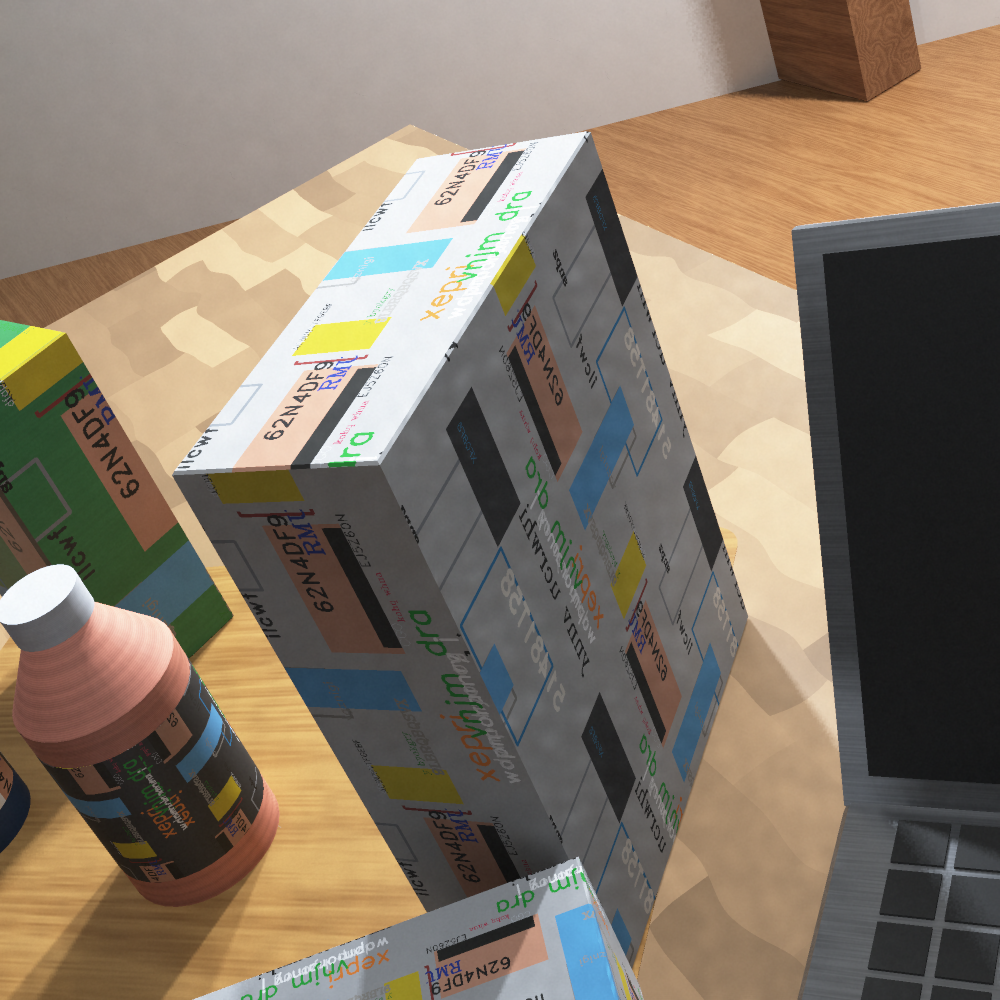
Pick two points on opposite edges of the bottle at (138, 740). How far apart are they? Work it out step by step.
True size ≈ 14.0 cm
Edges: (20, 580), (240, 879)
Size in pixels = √((240 − 20)² + (879 − 580)²) = 371 px
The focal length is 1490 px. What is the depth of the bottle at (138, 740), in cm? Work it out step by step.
Depth = focal length × true size ÷ size in pixels = 1490 × 14.0 ÷ 371 = 56.2 cm
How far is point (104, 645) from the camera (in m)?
0.514
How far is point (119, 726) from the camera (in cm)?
51.1
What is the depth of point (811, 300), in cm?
45.0
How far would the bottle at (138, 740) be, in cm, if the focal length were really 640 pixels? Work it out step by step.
Depth = focal length × true size ÷ size in pixels = 640 × 14.0 ÷ 371 = 24.2 cm
